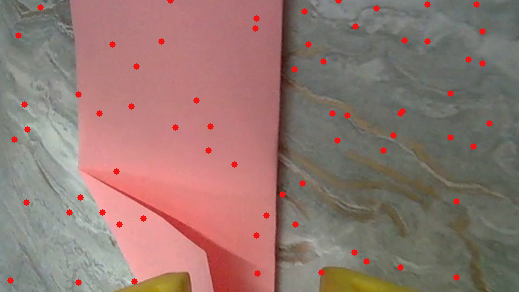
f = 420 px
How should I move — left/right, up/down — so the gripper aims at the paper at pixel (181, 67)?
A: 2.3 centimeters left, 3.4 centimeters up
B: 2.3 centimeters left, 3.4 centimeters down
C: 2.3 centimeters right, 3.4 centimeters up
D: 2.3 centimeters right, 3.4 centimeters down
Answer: A
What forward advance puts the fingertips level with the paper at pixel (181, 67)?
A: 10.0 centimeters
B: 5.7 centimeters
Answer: B
